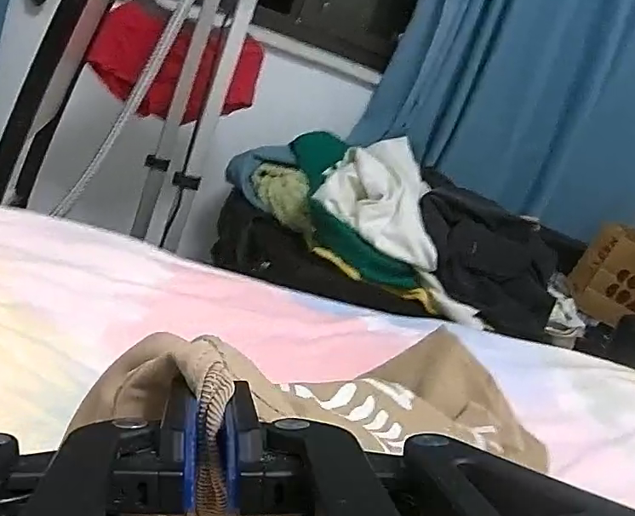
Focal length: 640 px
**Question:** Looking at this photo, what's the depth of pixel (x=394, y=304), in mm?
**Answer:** 1389 mm

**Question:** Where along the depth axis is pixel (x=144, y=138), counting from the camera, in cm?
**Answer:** 170.2 cm

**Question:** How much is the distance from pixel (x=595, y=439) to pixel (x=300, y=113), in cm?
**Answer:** 140.5 cm

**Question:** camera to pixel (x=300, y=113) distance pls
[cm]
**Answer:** 188.1 cm

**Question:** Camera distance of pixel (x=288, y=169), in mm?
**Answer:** 1653 mm

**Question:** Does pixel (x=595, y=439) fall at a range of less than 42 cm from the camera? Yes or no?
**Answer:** no

